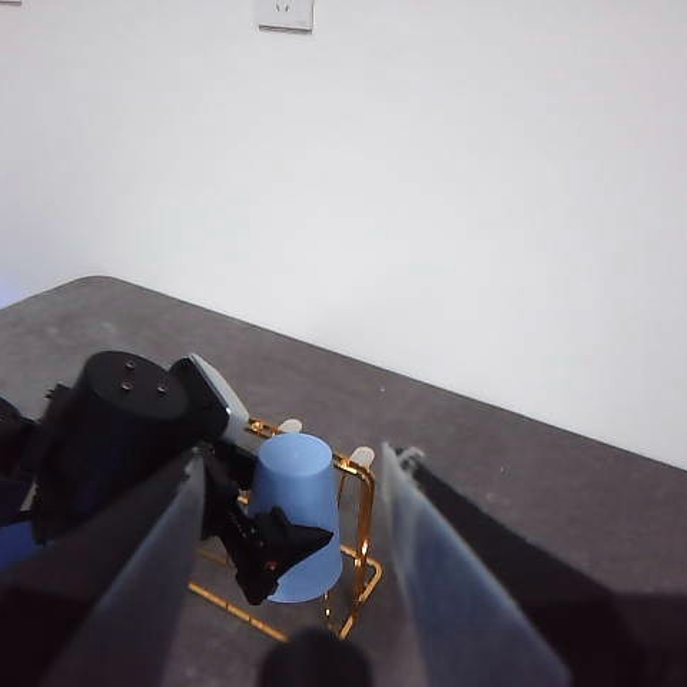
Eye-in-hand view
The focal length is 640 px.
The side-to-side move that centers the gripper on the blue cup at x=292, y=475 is 0.7 centimeters to the left.
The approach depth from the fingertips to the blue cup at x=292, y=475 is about 19.1 centimeters.
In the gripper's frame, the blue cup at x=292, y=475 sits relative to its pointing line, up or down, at 12.6 centimeters down.
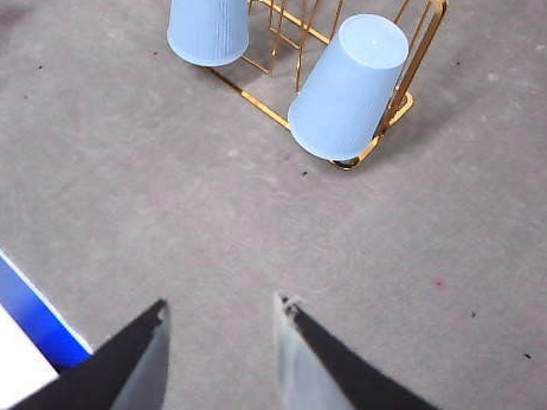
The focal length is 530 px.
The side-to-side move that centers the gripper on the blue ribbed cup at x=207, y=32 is 2.1 centimeters to the left.
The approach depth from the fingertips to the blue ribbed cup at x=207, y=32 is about 40.4 centimeters.
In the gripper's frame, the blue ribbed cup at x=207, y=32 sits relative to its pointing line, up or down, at 4.6 centimeters up.
